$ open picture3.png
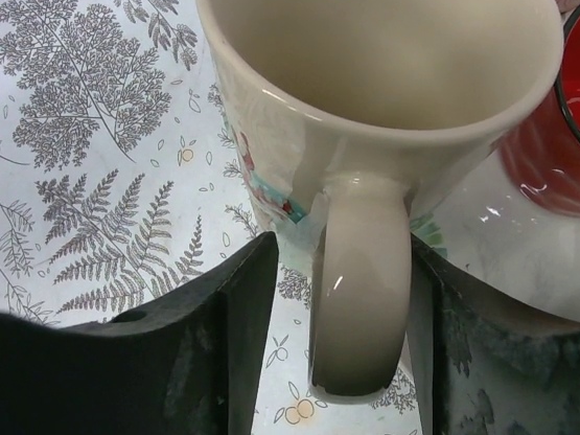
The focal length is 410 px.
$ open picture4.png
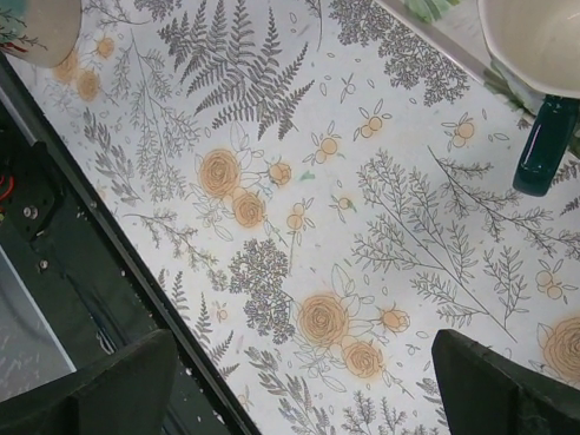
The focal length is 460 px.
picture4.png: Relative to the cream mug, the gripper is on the left.
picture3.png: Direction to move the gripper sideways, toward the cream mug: right.
